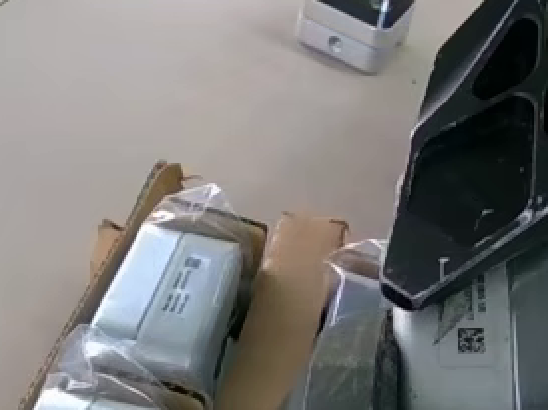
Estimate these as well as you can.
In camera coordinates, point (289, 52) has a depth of 32.8 cm.
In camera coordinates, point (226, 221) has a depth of 19.1 cm.
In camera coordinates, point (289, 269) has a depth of 19.9 cm.
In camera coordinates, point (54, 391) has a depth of 15.2 cm.
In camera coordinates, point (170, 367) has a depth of 15.9 cm.
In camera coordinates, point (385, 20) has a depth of 32.4 cm.
